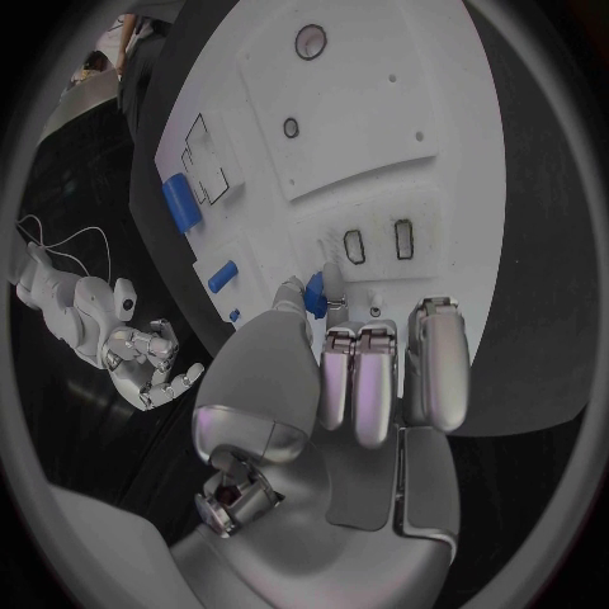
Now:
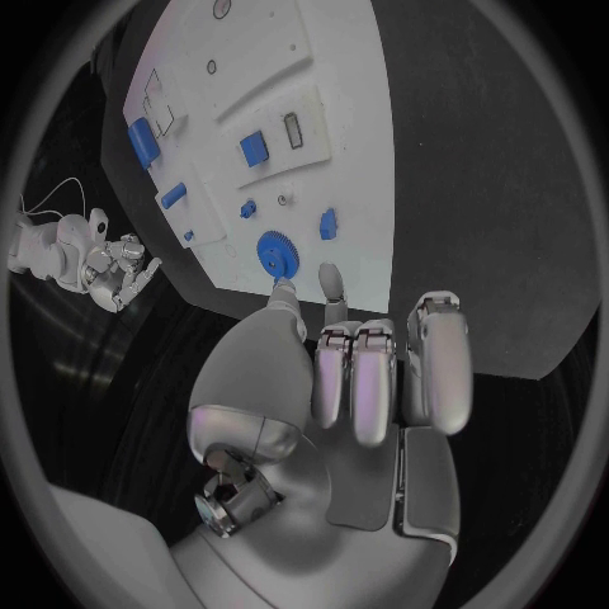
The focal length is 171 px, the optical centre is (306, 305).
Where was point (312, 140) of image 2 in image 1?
[426, 254]
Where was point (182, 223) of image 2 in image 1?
[226, 301]
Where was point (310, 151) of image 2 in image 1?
[419, 266]
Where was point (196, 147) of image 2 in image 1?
[253, 224]
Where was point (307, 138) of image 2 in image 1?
[420, 252]
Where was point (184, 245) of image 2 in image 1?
[226, 321]
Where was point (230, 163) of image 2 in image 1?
[306, 256]
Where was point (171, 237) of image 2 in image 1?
[208, 306]
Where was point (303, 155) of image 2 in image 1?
[410, 268]
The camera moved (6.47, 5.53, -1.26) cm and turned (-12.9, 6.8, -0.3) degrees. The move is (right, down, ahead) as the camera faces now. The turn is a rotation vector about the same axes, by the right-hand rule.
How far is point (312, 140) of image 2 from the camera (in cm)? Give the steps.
In image 1: (426, 254)
Lens distortion: too large to triangulate
Depth ≈ 11.2 cm
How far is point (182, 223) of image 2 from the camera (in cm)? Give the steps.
In image 1: (226, 301)
Lens distortion: too large to triangulate
Depth ≈ 24.1 cm
